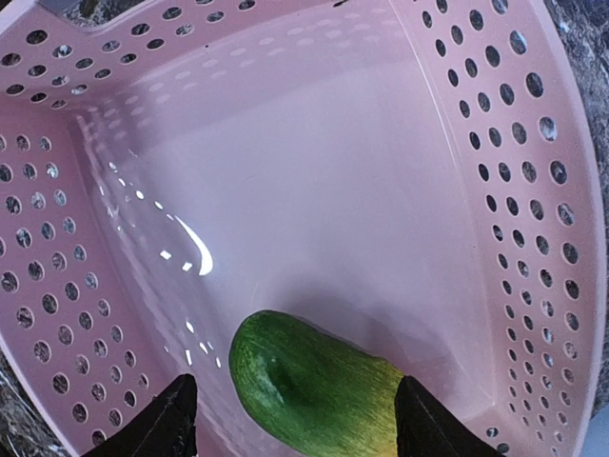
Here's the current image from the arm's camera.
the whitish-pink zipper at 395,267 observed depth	Not in view
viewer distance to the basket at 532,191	10.0 cm
